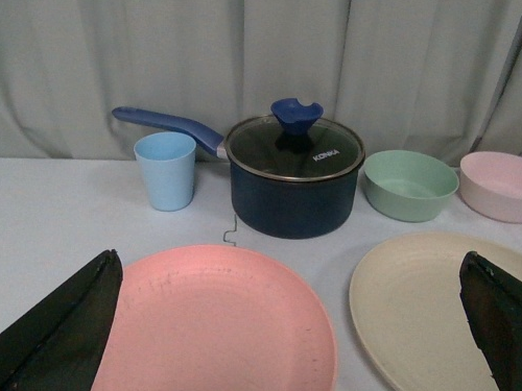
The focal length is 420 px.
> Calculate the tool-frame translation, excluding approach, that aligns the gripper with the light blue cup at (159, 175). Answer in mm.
Left 111 mm; down 193 mm
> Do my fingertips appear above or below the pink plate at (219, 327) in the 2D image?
Above
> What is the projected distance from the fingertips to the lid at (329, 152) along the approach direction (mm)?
~352 mm
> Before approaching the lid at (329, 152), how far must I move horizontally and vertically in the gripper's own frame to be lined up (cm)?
Right 9.1 cm; down 16.0 cm
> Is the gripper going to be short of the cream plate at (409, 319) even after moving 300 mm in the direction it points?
No
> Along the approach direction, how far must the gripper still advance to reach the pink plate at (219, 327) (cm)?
~18.1 cm
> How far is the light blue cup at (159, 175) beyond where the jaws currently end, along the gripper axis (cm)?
~35.6 cm
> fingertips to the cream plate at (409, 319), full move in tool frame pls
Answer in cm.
Right 14.8 cm; down 25.2 cm; forward 19.0 cm
